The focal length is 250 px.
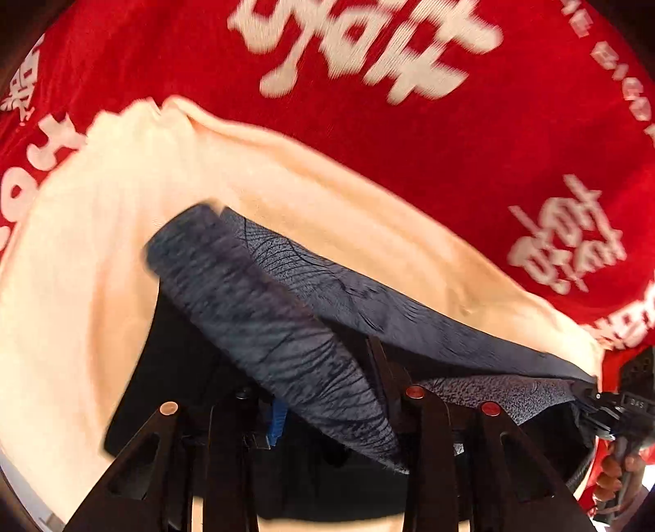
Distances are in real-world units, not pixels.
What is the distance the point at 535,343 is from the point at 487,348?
0.129 meters

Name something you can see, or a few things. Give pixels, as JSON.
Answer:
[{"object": "cream cloth", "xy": [102, 246]}, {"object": "pants", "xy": [287, 327]}]

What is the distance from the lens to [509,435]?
50mm

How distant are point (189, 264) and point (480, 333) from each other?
0.242 meters

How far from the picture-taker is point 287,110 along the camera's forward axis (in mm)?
168

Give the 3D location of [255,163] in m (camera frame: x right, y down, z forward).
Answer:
(-0.061, -0.098, 0.194)

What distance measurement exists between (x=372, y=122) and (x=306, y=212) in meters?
0.089

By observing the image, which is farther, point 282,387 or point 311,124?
point 311,124

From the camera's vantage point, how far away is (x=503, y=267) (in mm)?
225

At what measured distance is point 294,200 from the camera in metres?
0.198

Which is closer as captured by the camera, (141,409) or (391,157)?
(141,409)

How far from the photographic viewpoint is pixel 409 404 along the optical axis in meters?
0.072

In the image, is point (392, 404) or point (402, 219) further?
point (402, 219)

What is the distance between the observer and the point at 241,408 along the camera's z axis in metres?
0.071

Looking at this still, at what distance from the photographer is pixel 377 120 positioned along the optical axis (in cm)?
16.0

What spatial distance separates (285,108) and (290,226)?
0.099m

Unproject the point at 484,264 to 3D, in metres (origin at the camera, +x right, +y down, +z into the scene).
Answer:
(0.166, -0.014, 0.230)

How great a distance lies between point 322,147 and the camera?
191 mm
